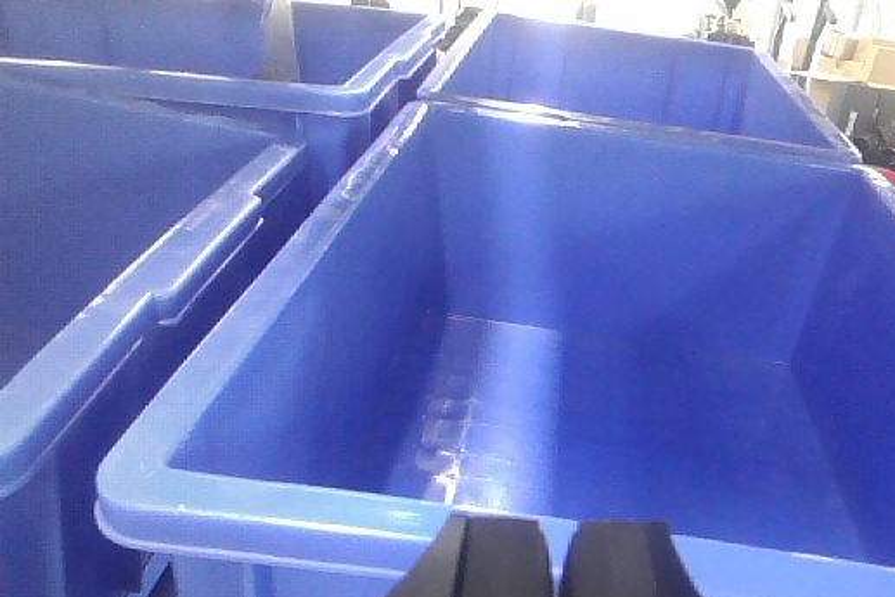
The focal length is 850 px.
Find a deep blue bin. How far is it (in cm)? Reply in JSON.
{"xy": [579, 70], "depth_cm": 102.7}
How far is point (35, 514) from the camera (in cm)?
28.2
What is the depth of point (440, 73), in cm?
69.1
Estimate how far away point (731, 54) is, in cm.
100.5
